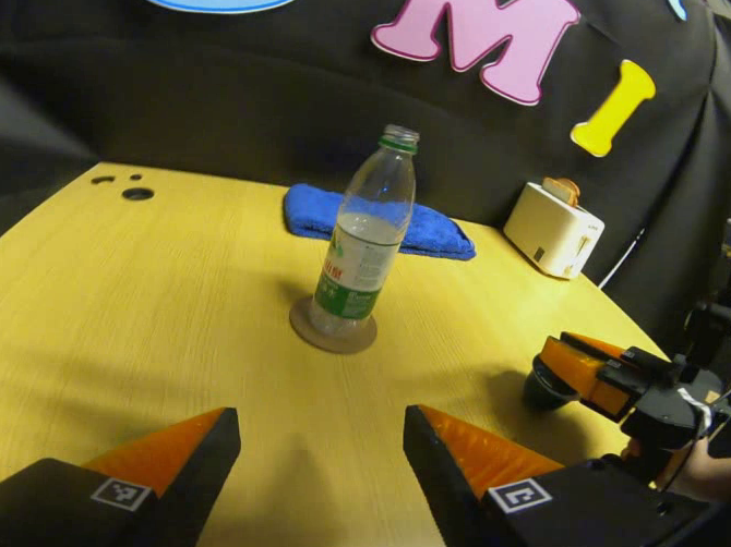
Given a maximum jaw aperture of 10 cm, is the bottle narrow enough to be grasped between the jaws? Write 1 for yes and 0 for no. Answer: 1
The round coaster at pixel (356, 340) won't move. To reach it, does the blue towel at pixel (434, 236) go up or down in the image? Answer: Down.
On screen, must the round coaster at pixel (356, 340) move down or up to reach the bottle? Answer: Up.
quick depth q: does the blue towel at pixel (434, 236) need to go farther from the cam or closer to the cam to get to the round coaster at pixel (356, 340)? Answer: Closer.
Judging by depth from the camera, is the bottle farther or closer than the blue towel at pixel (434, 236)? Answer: Closer.
